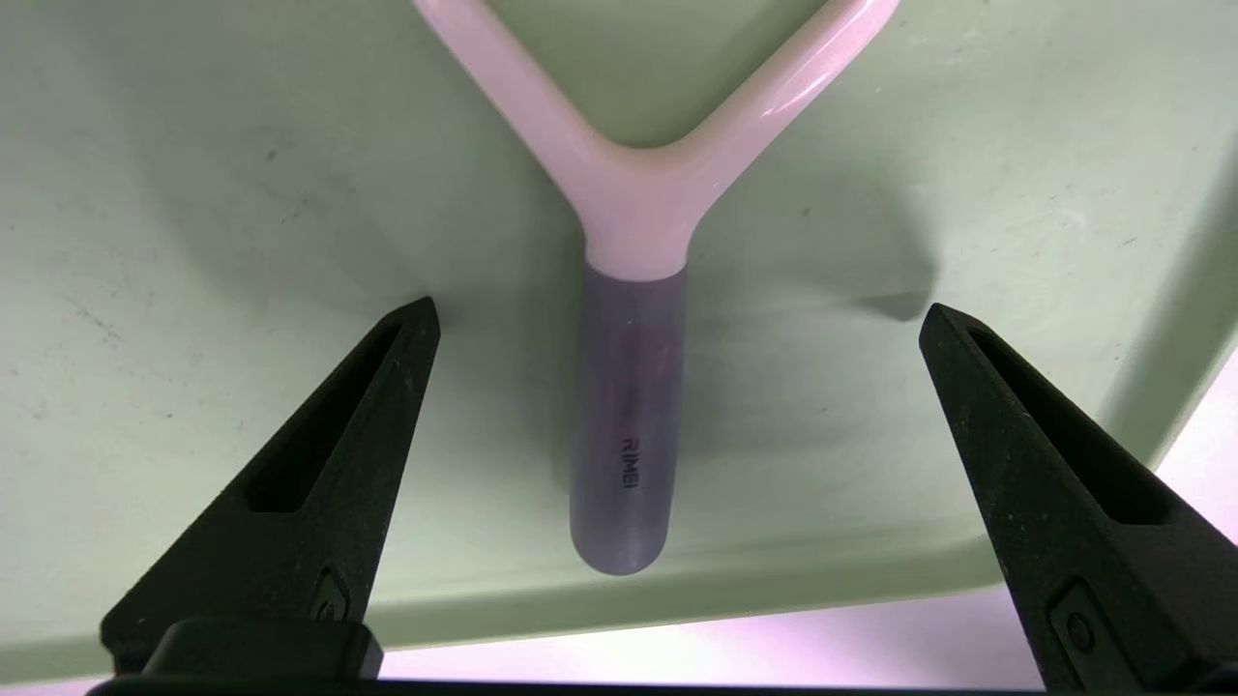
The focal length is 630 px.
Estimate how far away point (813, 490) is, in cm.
16.4
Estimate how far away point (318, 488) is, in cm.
7.5
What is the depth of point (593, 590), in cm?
19.1
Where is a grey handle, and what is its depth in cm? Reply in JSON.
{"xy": [633, 310], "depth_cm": 10.6}
